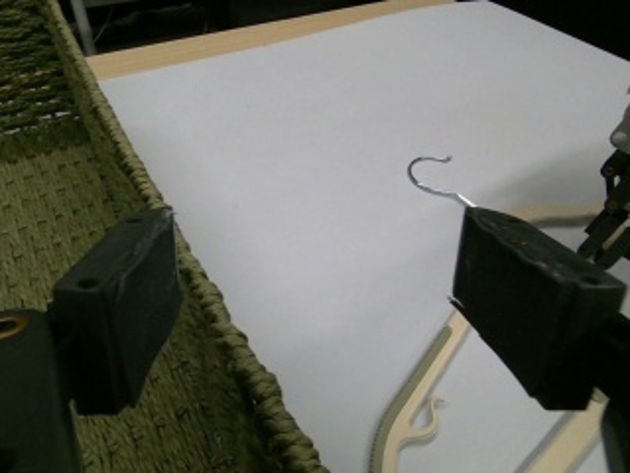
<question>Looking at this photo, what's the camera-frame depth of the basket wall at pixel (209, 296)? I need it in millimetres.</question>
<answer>approx. 123 mm</answer>
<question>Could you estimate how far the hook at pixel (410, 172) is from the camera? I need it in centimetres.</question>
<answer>approx. 36.8 cm</answer>
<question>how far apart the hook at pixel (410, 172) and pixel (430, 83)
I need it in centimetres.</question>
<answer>approx. 16.1 cm</answer>
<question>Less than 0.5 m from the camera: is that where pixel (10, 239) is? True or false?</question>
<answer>true</answer>
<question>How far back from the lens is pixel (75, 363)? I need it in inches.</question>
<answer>approx. 2.8 in</answer>
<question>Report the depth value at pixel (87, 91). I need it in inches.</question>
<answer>approx. 7.8 in</answer>
